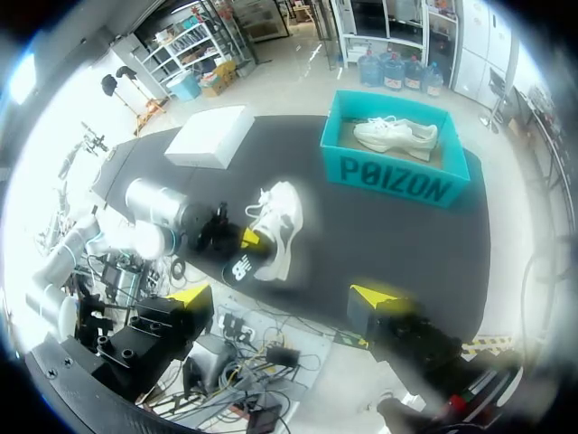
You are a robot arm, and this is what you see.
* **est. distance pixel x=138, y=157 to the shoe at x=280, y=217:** 138.3cm.
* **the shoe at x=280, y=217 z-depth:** 48.5cm.
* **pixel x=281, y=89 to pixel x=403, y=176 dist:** 240.2cm.
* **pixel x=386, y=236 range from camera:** 45.9cm.
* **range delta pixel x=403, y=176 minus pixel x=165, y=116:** -275.9cm.
